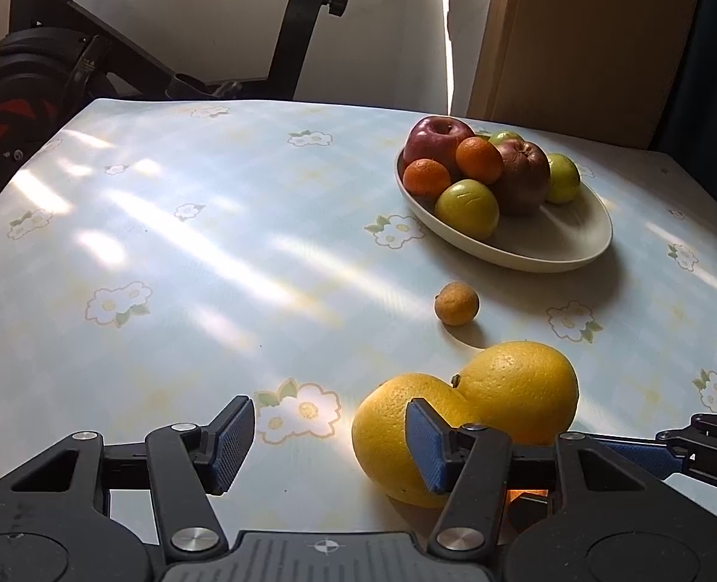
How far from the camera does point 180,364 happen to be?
0.768 feet

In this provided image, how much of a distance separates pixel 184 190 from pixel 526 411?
1.015 feet

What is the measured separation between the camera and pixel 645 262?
35.7 centimetres

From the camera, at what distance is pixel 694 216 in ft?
1.464

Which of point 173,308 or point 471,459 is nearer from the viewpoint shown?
point 471,459

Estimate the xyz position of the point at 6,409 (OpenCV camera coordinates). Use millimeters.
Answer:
(-198, 67, 192)

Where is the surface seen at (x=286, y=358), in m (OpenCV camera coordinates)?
(-0.040, 0.038, 0.247)

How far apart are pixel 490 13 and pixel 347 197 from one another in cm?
38.6

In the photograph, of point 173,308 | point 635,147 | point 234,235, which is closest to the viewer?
point 173,308

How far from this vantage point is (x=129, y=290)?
0.268 meters

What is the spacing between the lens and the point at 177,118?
0.457m

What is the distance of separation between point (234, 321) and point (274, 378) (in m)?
0.047

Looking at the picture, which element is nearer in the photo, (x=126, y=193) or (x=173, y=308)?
(x=173, y=308)

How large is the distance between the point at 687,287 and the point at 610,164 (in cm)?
23.2

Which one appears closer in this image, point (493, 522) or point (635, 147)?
point (493, 522)

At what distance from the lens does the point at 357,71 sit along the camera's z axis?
1077 millimetres

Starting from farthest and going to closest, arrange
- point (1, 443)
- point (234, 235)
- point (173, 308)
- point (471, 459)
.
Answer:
point (234, 235) > point (173, 308) > point (1, 443) > point (471, 459)

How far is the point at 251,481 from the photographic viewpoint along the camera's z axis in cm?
19.3

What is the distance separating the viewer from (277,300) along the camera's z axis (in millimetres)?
277

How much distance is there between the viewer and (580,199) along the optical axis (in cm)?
38.6

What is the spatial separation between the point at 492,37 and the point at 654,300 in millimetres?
404

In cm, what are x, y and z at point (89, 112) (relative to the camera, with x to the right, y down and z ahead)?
(-34.0, -23.2, 47.0)

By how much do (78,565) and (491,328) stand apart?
0.266m
